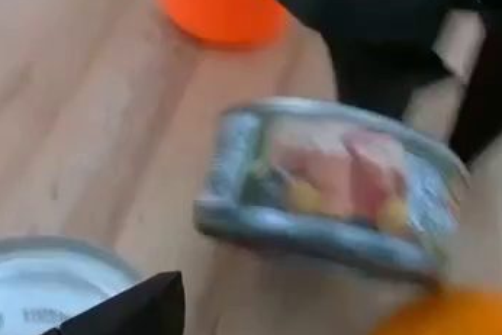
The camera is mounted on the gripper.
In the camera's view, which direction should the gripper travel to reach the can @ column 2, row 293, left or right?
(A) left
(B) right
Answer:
A
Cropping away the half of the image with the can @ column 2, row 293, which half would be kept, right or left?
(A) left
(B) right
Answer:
B
